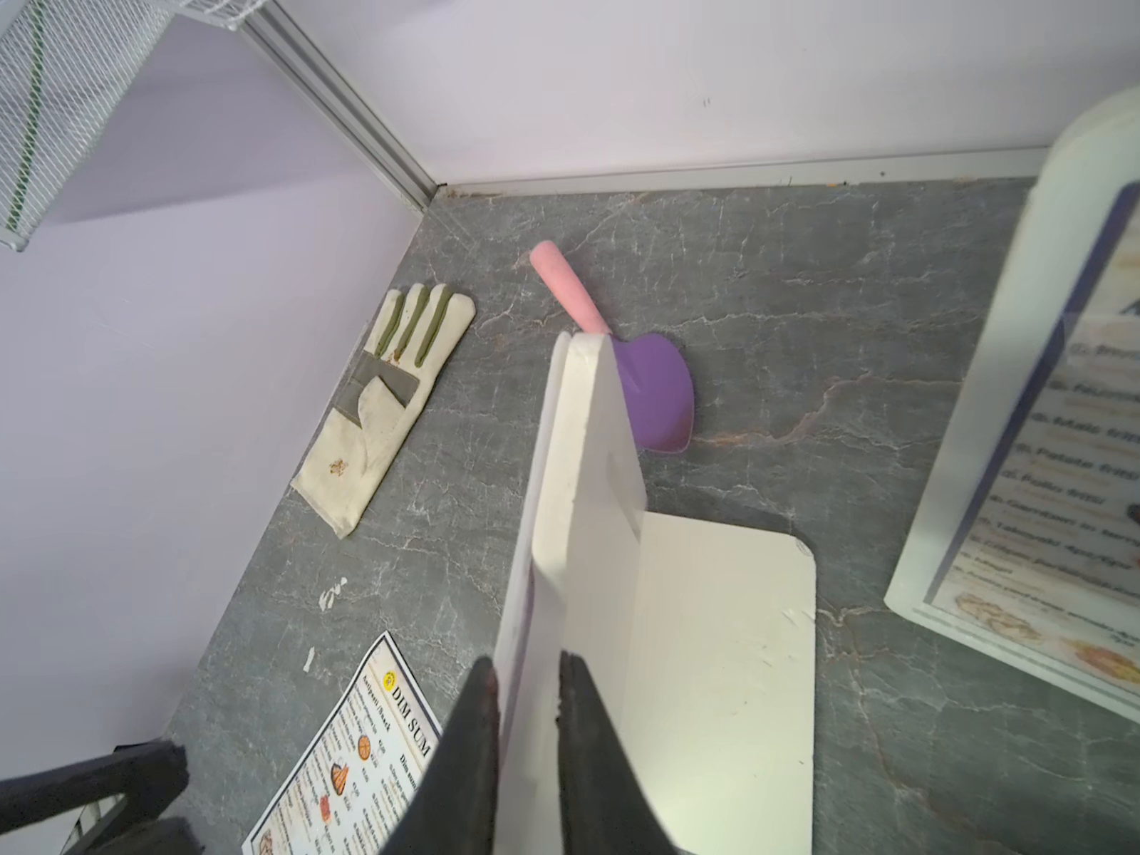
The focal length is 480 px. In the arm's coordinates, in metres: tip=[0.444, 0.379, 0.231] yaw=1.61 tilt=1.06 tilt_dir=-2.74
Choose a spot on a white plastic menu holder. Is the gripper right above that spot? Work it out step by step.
White plastic menu holder: pixel (678, 600)
Spot straight below the gripper: (525, 689)
Offset right in the picture: about -0.024 m, ignoring height (the point only appears right of the landing spot because of the viewpoint)
Offset up in the picture: about 0.045 m
Picture right, in the arm's axes = (cos(yaw), sin(yaw)) = (cos(1.61), sin(1.61)) = (-0.039, 0.999)
Picture up, in the arm's axes = (-sin(yaw), cos(yaw)) = (-0.999, -0.039)
Move = offset right * picture right + offset up * picture up = -0.024 * (-0.039, 0.999) + 0.045 * (-0.999, -0.039) = (-0.044, -0.026) m
Goal = tip + move = (0.444, 0.379) + (-0.044, -0.026) = (0.400, 0.353) m
Distance to move = sqrt((-0.044)^2 + (-0.026)^2) = 0.051 m
Lined up (within 0.02 m)? 0.051 >= 0.02, so no
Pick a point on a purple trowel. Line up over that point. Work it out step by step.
Purple trowel: pixel (655, 375)
Spot straight below the gripper: (525, 689)
Offset right in the picture: about -0.016 m, ignoring height (the point only appears right of the landing spot because of the viewpoint)
Offset up in the picture: about 0.182 m
Picture right, in the arm's axes = (cos(yaw), sin(yaw)) = (cos(1.61), sin(1.61)) = (-0.039, 0.999)
Picture up, in the arm's axes = (-sin(yaw), cos(yaw)) = (-0.999, -0.039)
Move = offset right * picture right + offset up * picture up = -0.016 * (-0.039, 0.999) + 0.182 * (-0.999, -0.039) = (-0.181, -0.023) m
Goal = tip + move = (0.444, 0.379) + (-0.181, -0.023) = (0.263, 0.356) m
Distance to move = sqrt((-0.181)^2 + (-0.023)^2) = 0.182 m
Already lined up (within 0.02 m)? 0.182 >= 0.02, so no
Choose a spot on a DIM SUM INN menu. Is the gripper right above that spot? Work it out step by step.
DIM SUM INN menu: pixel (336, 809)
Spot straight below the gripper: (525, 689)
Offset right in the picture: about -0.301 m
Offset up in the picture: about -0.073 m
Picture right, in the arm's axes = (cos(yaw), sin(yaw)) = (cos(1.61), sin(1.61)) = (-0.039, 0.999)
Picture up, in the arm's axes = (-sin(yaw), cos(yaw)) = (-0.999, -0.039)
Move = offset right * picture right + offset up * picture up = -0.301 * (-0.039, 0.999) + (-0.073) * (-0.999, -0.039) = (0.085, -0.298) m
Goal = tip + move = (0.444, 0.379) + (0.085, -0.298) = (0.529, 0.081) m
Distance to move = sqrt(0.085^2 + (-0.298)^2) = 0.310 m
Lined up (within 0.02 m)? 0.310 >= 0.02, so no
